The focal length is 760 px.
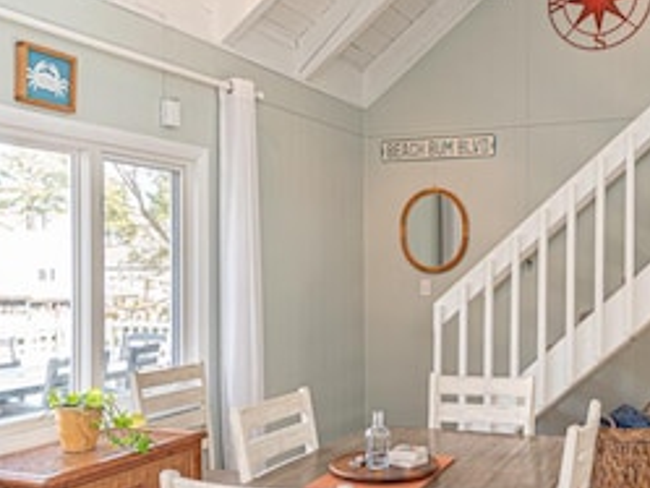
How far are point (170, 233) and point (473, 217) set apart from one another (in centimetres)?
214

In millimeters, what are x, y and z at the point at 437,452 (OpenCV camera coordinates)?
(417, 759, 2705)

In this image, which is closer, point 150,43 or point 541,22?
point 150,43

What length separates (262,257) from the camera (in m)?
4.63

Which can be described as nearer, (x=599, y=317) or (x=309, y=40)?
(x=599, y=317)

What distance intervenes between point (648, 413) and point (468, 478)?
262 cm

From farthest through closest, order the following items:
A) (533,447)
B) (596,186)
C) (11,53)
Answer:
(596,186) → (11,53) → (533,447)

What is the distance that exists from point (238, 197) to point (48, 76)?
1167 millimetres

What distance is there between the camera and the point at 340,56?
5.24m

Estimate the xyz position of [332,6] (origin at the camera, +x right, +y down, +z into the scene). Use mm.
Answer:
(85, -1466, 4844)

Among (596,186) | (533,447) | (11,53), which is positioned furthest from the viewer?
(596,186)

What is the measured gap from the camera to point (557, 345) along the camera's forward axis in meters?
3.93

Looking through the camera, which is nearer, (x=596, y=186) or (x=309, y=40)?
(x=596, y=186)

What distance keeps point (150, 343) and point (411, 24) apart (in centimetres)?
285

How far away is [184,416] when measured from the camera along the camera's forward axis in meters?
3.92

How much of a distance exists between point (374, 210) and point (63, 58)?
106 inches

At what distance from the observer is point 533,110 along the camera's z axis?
506cm

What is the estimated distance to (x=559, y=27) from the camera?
5006 mm

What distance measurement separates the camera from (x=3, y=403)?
3.30 m

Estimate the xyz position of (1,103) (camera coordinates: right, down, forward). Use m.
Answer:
(-1.19, -0.53, 3.16)

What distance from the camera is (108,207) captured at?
3.79 metres

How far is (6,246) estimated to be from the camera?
11.0ft

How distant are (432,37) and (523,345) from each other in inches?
89.6
